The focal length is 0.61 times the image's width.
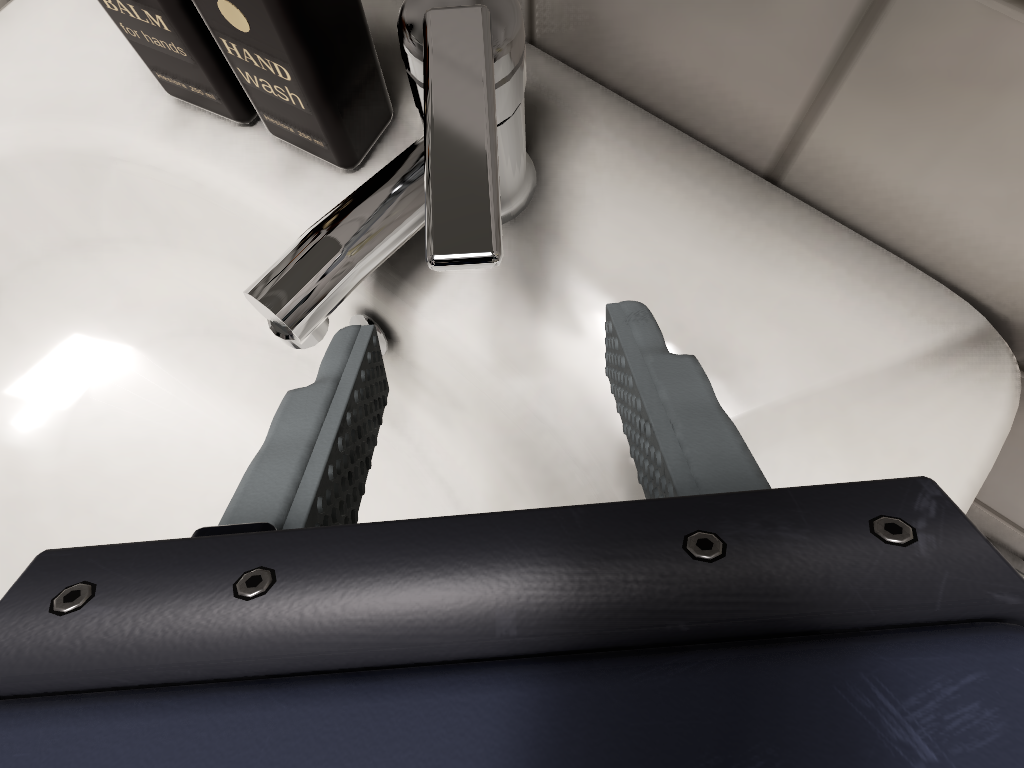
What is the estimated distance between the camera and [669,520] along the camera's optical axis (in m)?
0.07

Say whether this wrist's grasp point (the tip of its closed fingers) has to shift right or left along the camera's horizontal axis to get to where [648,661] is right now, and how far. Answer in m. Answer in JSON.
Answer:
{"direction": "right", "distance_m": 0.017}

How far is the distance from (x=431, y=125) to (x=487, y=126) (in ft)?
0.06

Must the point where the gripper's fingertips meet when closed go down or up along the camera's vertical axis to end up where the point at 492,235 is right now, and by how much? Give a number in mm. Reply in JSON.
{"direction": "up", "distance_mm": 36}

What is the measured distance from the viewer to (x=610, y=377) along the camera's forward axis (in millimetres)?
157

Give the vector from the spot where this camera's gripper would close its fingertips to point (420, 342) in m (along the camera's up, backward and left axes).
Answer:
(0.012, -0.162, 0.042)

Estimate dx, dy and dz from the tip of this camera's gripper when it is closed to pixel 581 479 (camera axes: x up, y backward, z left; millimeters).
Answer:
(-53, -125, -36)

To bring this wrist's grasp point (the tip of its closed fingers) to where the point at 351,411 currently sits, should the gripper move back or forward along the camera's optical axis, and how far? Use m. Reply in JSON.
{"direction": "back", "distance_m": 0.033}

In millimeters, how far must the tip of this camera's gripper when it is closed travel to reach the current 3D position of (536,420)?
136

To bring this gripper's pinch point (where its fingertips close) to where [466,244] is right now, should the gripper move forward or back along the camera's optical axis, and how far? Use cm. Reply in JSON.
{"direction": "forward", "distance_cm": 2.9}

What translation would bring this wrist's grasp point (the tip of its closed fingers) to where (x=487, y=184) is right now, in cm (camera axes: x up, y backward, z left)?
(5.3, -3.4, 0.3)

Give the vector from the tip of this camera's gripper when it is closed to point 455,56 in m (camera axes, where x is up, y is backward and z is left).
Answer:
(0.100, -0.049, 0.014)

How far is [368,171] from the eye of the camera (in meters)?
0.33

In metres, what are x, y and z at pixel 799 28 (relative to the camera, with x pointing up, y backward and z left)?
(0.138, -0.247, -0.112)

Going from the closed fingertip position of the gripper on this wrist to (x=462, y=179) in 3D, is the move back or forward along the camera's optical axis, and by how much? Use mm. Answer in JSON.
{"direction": "forward", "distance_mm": 35}

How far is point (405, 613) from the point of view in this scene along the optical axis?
66 millimetres

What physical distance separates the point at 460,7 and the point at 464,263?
0.10 meters

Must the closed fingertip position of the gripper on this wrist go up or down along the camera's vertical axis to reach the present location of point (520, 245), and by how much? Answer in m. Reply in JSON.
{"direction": "up", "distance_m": 0.060}

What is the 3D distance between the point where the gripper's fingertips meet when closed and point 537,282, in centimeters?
15.4
